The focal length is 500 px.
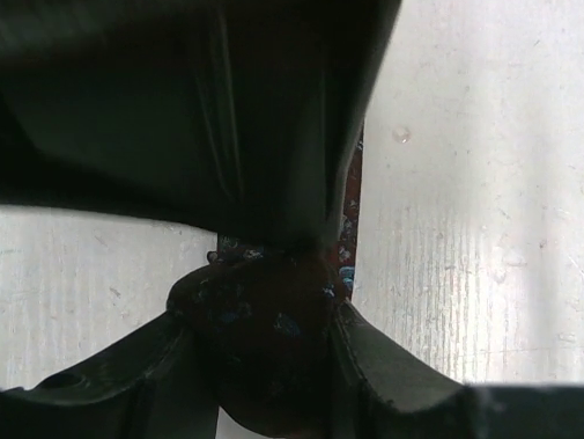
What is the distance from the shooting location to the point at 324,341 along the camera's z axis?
0.343 ft

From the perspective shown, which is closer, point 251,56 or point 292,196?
point 251,56

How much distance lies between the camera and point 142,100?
0.236ft

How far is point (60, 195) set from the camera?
75 mm

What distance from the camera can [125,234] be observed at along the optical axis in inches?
6.48

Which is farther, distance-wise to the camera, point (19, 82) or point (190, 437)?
point (190, 437)

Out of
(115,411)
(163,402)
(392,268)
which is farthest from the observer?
(392,268)

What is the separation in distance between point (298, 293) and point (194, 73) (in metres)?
0.05

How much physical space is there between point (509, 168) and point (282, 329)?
0.339 ft

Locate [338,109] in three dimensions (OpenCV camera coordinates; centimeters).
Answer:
(0.8, -1.9, 8.7)

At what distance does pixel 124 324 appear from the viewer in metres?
0.16

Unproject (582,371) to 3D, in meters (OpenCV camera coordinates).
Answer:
(0.092, 0.048, 0.158)

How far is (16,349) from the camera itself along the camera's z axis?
0.16 metres

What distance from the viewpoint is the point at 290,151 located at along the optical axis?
9.1 cm

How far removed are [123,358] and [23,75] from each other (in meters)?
0.05

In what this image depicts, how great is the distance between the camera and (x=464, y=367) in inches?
6.24

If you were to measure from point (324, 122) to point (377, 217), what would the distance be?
0.08 meters

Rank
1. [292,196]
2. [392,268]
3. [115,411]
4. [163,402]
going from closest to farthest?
[115,411] < [163,402] < [292,196] < [392,268]

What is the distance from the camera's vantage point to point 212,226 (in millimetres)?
99

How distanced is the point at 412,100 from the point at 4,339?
0.514ft

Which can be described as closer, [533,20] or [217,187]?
[217,187]

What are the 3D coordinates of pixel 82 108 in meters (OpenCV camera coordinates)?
(-0.029, -0.015, 0.069)

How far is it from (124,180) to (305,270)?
0.04 metres
